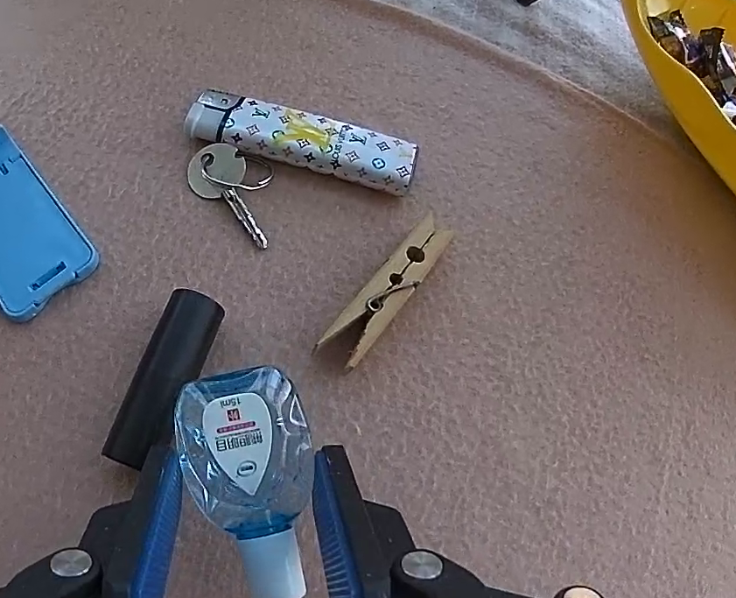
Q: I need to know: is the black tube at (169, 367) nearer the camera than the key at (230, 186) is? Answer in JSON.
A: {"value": true}
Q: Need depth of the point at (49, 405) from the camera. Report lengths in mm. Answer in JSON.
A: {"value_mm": 135}
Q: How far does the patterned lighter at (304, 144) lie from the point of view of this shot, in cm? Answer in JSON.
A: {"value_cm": 17.8}
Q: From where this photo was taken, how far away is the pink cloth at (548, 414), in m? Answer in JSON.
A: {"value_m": 0.166}
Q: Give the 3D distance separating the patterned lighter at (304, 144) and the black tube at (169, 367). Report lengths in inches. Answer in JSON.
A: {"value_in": 3.5}
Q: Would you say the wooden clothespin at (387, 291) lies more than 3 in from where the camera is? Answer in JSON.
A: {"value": true}
